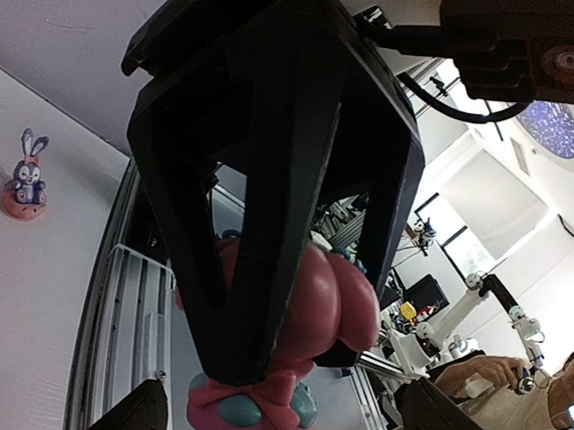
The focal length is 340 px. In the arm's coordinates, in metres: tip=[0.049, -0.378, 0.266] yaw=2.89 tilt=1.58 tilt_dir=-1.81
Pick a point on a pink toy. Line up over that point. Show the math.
Pink toy: at (268, 415)
Spot straight below the gripper: (285, 400)
Error right in the image ≈ -0.013 m
Error up in the image ≈ -0.016 m
Image right, in the arm's axes = (cos(yaw), sin(yaw)) = (cos(2.89), sin(2.89)) = (-0.969, 0.249)
Image up, in the arm's axes = (-sin(yaw), cos(yaw)) = (-0.249, -0.969)
Move = error right × image right + error up × image up = -0.013 × (-0.969, 0.249) + (-0.016) × (-0.249, -0.969) = (0.017, 0.012) m
Goal = tip + move = (0.049, -0.378) + (0.017, 0.012) = (0.066, -0.366) m
Length of the move = √(0.017² + 0.012²) = 0.021 m
Already lined up (within 0.02 m)? 0.021 ≥ 0.02, so no
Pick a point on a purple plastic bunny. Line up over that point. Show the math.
Purple plastic bunny: at (27, 182)
Spot straight below the gripper: (285, 400)
Error right in the image ≈ -0.217 m
Error up in the image ≈ 0.251 m
Image right, in the arm's axes = (cos(yaw), sin(yaw)) = (cos(2.89), sin(2.89)) = (-0.969, 0.249)
Image up, in the arm's axes = (-sin(yaw), cos(yaw)) = (-0.249, -0.969)
Move = error right × image right + error up × image up = -0.217 × (-0.969, 0.249) + 0.251 × (-0.249, -0.969) = (0.148, -0.297) m
Goal = tip + move = (0.049, -0.378) + (0.148, -0.297) = (0.197, -0.675) m
Length of the move = √(0.148² + (-0.297)²) = 0.332 m
Already lined up (within 0.02 m)? 0.332 ≥ 0.02, so no
